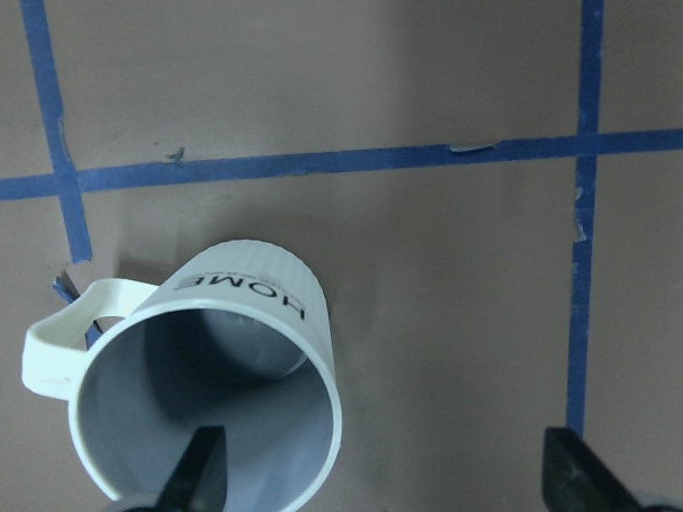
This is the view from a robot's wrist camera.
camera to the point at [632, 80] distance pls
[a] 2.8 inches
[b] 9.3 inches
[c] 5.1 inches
b
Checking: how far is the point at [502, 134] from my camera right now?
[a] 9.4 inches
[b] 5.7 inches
a
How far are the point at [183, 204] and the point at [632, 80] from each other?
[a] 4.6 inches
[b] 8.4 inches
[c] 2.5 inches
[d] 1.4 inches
b
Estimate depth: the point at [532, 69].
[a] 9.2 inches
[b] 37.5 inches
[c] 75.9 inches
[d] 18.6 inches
a
